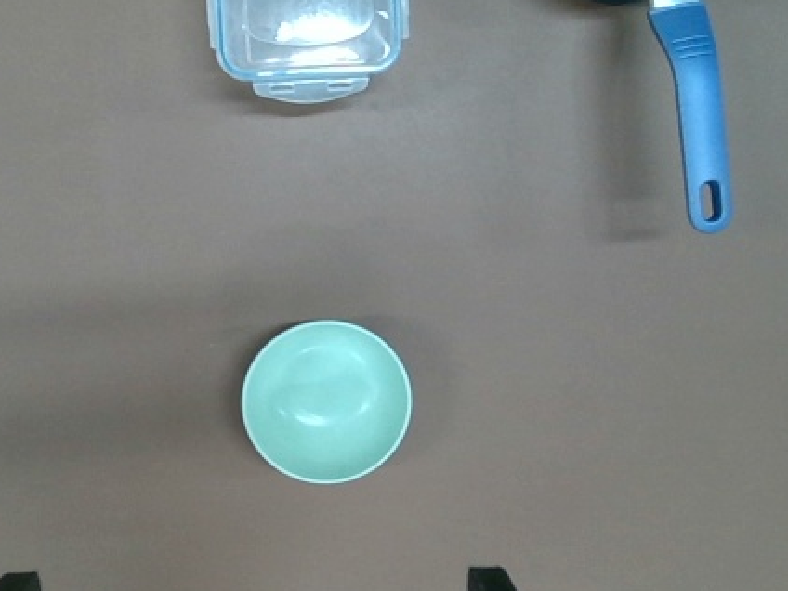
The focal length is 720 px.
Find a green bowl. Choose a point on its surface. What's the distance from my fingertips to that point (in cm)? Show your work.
Where the fingertips would meet: pixel (256, 582), depth ~ 16.4 cm
Green bowl: pixel (326, 393), depth ~ 61.5 cm
Forward = object depth - fingertip depth = 61.5 - 16.4 = 45.1 cm
Right of the fingertips ~ 3.0 cm
Down from the fingertips ~ 0.2 cm
Distance = sqrt(forward**2 + right**2 + down**2) = sqrt(45.1**2 + 3.0**2 + 0.2**2) = 45.2 cm
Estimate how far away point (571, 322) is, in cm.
61.4
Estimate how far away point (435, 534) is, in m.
0.65
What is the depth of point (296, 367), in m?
0.61
